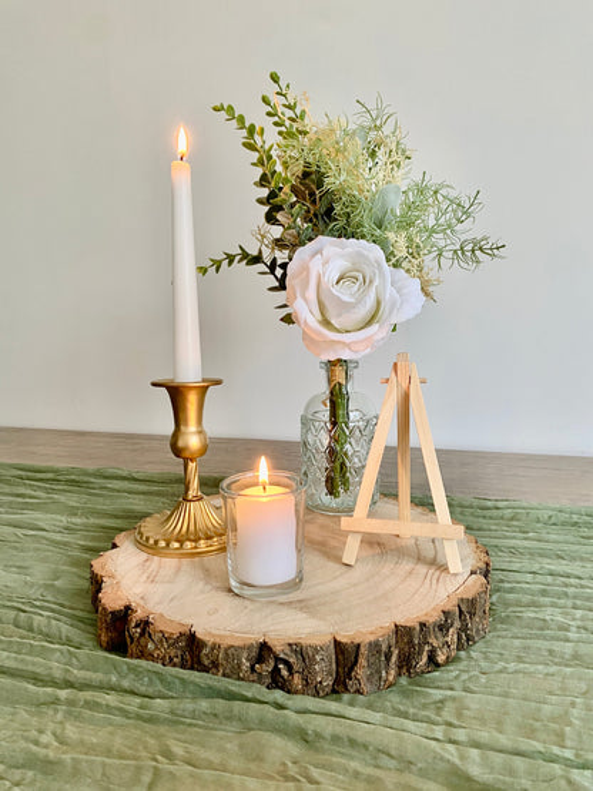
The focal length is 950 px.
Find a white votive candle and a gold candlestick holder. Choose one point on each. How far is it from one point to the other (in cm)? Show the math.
White votive candle: at (264, 532), depth ≈ 63.1 cm
Gold candlestick holder: at (193, 506), depth ≈ 73.1 cm
Gap across the image ≈ 5.8 cm
Depth gap = 73.1 − 63.1 = 10.0 cm
Straight-line distance = √(gap across the image² + depth gap²) = √(5.8² + 10.0²) = 11.6 cm
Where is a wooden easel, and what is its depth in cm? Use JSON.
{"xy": [404, 526], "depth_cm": 67.7}
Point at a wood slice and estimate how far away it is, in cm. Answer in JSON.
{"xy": [305, 620], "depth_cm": 60.4}
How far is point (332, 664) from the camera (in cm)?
58.4
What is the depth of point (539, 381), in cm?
104.9
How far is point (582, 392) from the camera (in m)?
1.042
